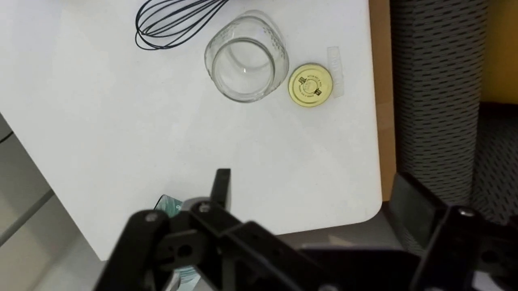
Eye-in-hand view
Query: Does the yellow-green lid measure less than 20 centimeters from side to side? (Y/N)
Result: Y
